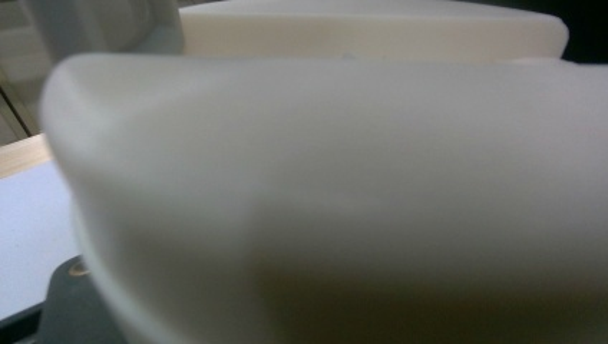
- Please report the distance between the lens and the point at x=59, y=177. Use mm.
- 205 mm.
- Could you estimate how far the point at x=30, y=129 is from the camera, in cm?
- 109.9 cm.
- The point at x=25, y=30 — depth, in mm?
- 986 mm.
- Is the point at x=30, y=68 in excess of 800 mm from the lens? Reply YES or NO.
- YES.
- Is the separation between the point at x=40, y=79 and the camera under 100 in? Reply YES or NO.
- YES.
